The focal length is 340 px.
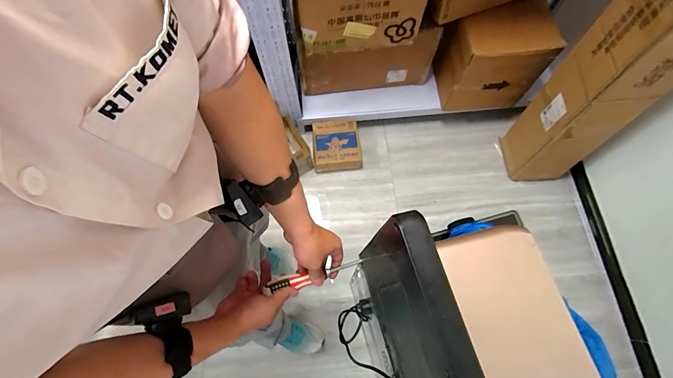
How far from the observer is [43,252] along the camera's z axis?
197 mm

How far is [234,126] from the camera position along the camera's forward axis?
1.300ft

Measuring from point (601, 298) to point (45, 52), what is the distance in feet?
6.063

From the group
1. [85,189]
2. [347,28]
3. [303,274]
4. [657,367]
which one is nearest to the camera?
[85,189]

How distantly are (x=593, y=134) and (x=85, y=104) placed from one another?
4.682 feet

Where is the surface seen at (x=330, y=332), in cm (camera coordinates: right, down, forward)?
(-2.2, 57.3, 133.7)

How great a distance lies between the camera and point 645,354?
1.278 m

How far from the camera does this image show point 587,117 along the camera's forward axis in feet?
3.468

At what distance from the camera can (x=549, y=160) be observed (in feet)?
4.451

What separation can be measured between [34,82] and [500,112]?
1754 mm

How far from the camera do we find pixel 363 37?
1124 mm

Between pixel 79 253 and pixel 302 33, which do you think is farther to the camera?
pixel 302 33

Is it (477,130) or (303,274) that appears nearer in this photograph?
(303,274)

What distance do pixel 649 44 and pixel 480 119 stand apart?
0.824 meters

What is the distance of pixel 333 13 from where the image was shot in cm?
102.6

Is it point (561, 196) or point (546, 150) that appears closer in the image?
point (546, 150)

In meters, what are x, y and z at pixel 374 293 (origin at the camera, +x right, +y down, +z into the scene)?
(0.068, 0.185, 0.595)

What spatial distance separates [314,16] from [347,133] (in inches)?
21.89

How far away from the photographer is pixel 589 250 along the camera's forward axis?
1.532 m

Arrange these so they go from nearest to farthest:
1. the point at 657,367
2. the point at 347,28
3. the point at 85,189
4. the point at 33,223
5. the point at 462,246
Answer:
the point at 33,223 → the point at 85,189 → the point at 462,246 → the point at 347,28 → the point at 657,367

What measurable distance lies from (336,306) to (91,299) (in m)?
1.196

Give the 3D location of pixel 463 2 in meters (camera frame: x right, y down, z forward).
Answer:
(0.417, -0.614, 1.104)

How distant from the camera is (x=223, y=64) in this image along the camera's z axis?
31.4 cm
